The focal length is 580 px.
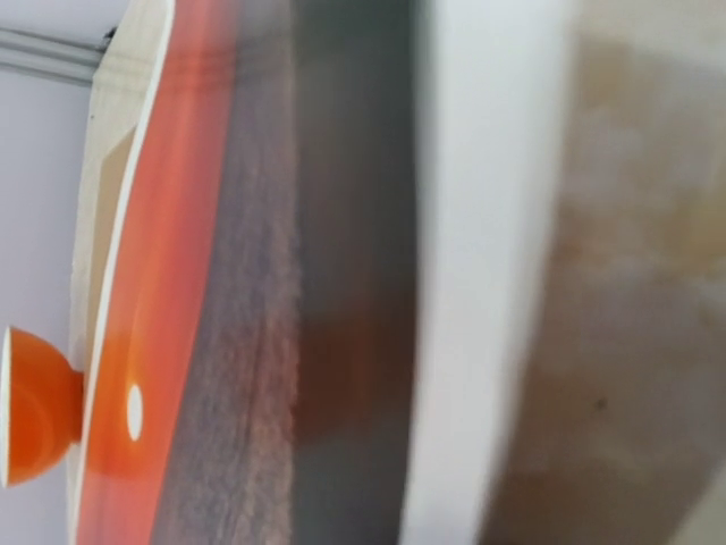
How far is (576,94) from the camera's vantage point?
0.085m

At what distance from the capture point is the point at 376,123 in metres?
0.125

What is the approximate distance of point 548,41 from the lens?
90 millimetres

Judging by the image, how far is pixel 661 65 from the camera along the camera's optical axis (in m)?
0.073

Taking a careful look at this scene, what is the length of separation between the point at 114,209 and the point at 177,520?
19.8cm

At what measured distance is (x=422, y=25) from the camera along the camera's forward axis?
0.379ft

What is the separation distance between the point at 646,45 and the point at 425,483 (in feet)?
0.272

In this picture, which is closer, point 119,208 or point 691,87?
point 691,87

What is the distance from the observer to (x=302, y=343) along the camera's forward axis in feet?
0.455

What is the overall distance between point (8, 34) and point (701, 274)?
618 millimetres

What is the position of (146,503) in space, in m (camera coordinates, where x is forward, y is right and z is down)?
(0.236, -0.092, 0.101)

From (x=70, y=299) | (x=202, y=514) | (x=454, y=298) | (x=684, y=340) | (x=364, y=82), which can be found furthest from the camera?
(x=70, y=299)

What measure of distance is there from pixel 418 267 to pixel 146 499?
0.190 meters

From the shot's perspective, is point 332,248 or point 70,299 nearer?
point 332,248

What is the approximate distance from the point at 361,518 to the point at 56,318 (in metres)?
0.486

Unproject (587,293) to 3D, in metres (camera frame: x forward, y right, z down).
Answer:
(0.082, 0.034, 0.003)

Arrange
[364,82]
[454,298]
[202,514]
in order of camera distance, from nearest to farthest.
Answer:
[454,298]
[364,82]
[202,514]

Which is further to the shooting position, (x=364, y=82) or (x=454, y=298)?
(x=364, y=82)

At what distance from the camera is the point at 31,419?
0.342 metres

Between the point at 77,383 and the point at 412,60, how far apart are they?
0.362 m

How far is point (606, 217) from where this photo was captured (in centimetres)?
8.0

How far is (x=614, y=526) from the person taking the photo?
2.88 inches

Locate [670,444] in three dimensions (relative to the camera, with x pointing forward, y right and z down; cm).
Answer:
(6.8, 4.1, 2.2)
